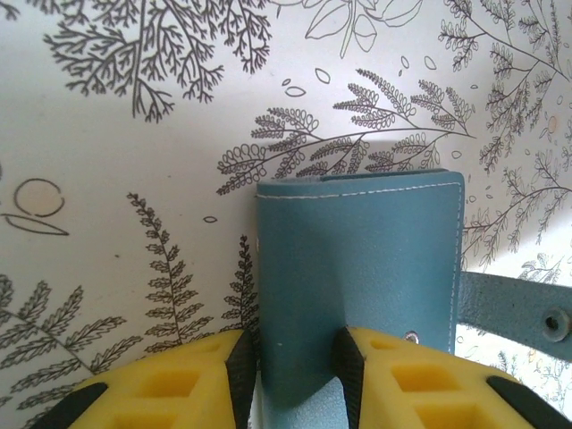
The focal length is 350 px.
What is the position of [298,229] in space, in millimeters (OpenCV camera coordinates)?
(2, 3, 80)

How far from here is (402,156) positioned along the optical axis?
118 mm

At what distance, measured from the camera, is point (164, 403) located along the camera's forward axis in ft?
0.187

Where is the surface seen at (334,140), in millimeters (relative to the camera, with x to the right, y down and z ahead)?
(13, -21, 100)

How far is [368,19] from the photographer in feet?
0.329

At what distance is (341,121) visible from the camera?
101 millimetres

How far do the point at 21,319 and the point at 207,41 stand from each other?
67 millimetres

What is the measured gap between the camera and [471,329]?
163mm

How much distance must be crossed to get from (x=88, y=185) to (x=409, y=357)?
0.073 meters

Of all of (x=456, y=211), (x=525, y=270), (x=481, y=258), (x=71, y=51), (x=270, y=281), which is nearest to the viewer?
(x=71, y=51)

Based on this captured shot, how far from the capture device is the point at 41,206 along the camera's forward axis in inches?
2.52

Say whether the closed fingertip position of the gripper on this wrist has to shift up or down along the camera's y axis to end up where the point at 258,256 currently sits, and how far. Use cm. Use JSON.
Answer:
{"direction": "up", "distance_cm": 2.4}

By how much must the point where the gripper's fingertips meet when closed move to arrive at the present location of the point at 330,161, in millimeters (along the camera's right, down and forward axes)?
(10, -50, 7)

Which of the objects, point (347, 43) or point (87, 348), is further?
point (347, 43)

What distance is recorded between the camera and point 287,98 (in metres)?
0.090

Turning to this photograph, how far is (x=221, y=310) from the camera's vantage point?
8.8 centimetres

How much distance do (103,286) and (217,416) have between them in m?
0.035

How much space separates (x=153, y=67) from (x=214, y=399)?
6.5 cm

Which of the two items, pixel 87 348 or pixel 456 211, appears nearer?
pixel 87 348

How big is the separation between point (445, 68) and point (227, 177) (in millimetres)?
92

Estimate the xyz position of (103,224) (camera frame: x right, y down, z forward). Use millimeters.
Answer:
(-38, 2, 70)

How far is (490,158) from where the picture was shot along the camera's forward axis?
0.150 m

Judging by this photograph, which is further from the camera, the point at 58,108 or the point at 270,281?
the point at 270,281

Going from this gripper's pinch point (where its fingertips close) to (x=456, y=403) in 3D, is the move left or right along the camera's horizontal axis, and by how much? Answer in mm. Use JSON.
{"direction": "right", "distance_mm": 25}

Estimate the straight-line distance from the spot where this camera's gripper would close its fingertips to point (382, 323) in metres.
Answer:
0.026

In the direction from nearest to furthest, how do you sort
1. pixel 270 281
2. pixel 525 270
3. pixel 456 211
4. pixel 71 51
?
pixel 71 51, pixel 270 281, pixel 456 211, pixel 525 270
